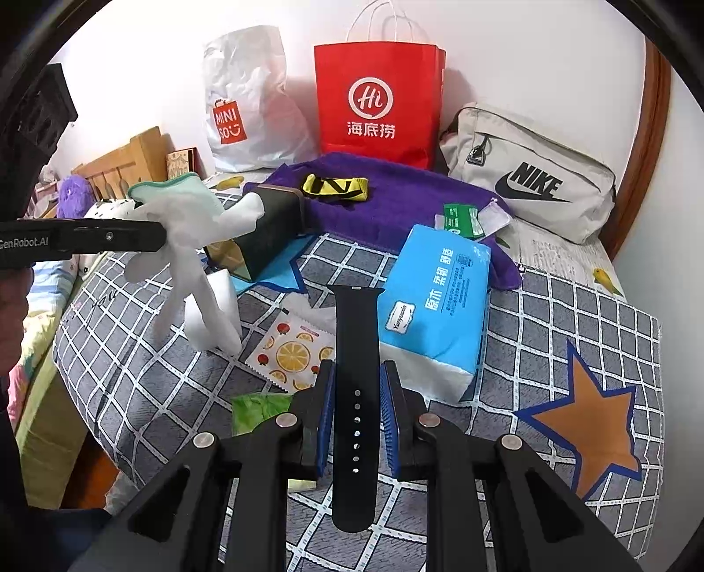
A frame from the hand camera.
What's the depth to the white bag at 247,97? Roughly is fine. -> 37 centimeters
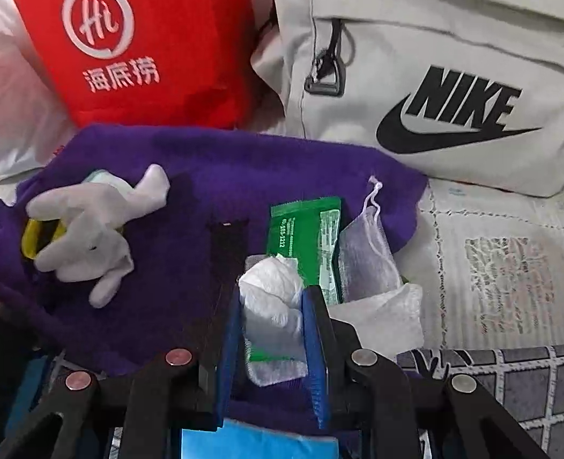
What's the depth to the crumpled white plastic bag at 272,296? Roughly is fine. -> 12 centimeters
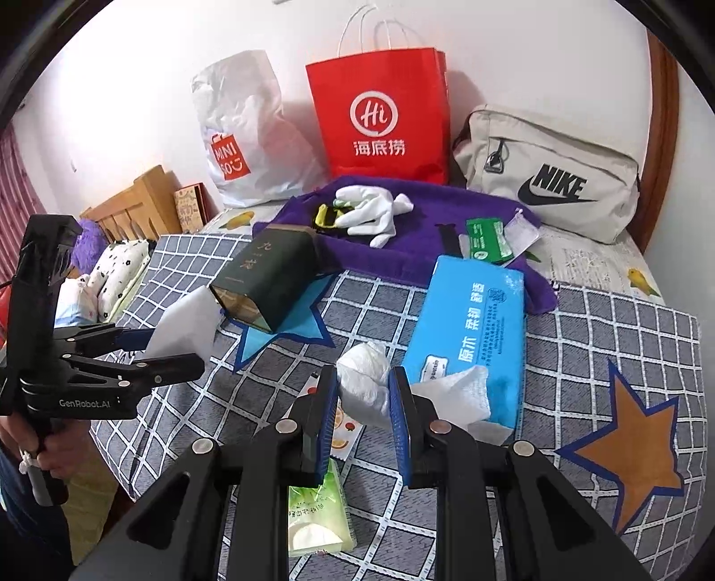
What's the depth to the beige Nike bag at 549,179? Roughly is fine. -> 32 centimeters
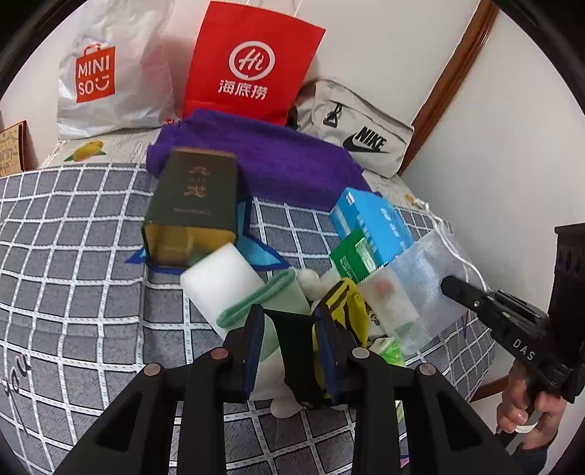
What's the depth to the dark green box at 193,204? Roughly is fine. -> 17 centimeters
